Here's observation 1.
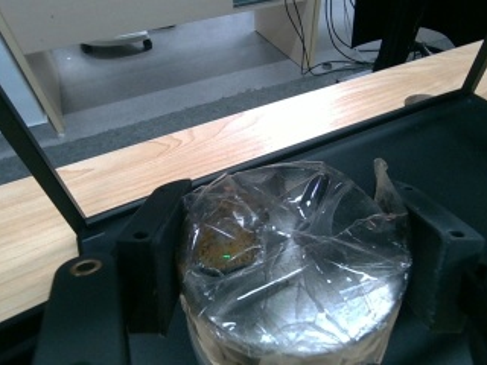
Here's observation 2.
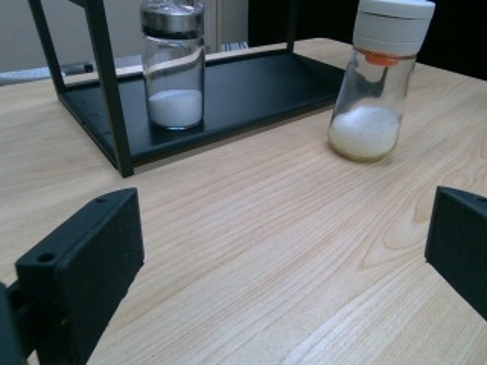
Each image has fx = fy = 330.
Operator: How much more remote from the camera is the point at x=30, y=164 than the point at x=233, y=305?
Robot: 0.103 metres
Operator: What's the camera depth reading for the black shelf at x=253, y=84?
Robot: 0.456 metres
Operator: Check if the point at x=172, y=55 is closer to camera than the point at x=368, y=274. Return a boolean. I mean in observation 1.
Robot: false
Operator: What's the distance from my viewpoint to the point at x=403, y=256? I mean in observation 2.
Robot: 0.221 metres
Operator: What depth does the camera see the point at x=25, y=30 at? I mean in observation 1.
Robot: 1.124 metres
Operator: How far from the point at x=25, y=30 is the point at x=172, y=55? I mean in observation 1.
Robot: 0.834 metres
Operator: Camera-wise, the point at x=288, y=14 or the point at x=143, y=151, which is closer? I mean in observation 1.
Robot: the point at x=143, y=151
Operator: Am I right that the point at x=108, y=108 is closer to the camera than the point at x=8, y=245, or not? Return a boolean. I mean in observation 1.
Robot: false
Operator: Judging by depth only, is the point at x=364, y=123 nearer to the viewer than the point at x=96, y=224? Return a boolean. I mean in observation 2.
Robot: false
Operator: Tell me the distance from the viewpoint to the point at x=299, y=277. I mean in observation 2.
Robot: 0.202 metres
